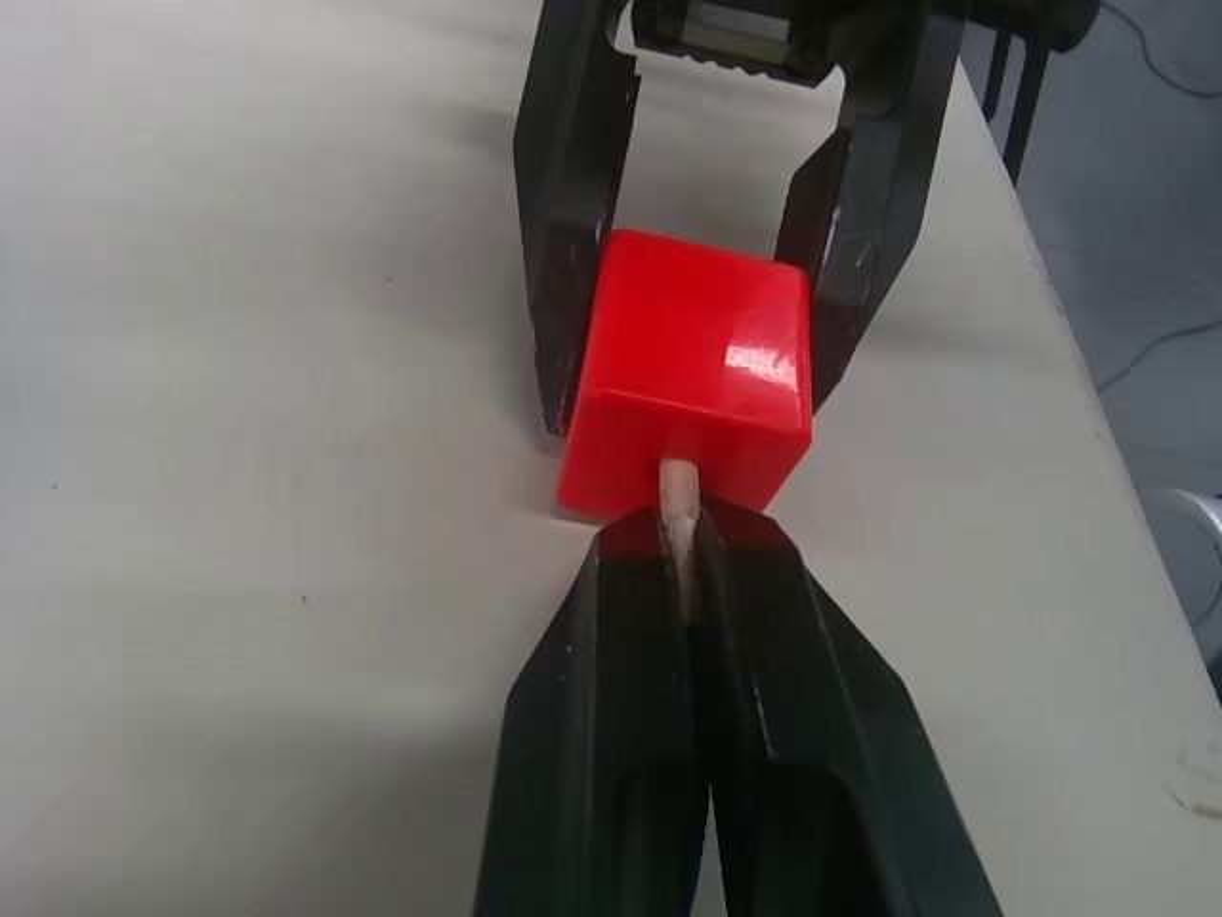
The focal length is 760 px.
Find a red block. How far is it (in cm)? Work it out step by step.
Location: (692, 383)
Endpoints: (582, 369), (813, 414)
Size in the image = √((813 - 582)² + (414 - 369)²) = 235 px
Real size ≈ 2.9 cm
Distance = focal length × real size / size in the image = 760 × 2.9 / 235 = 9.4 cm
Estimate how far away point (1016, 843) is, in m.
0.099
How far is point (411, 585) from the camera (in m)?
0.105
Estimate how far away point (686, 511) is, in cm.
9.7
